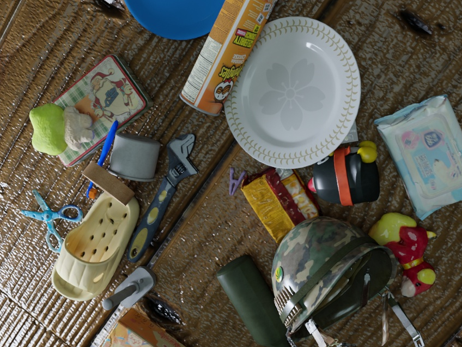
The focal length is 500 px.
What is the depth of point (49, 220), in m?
0.98
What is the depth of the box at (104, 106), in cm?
90.8
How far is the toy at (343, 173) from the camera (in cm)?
80.3
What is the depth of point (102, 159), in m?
0.90
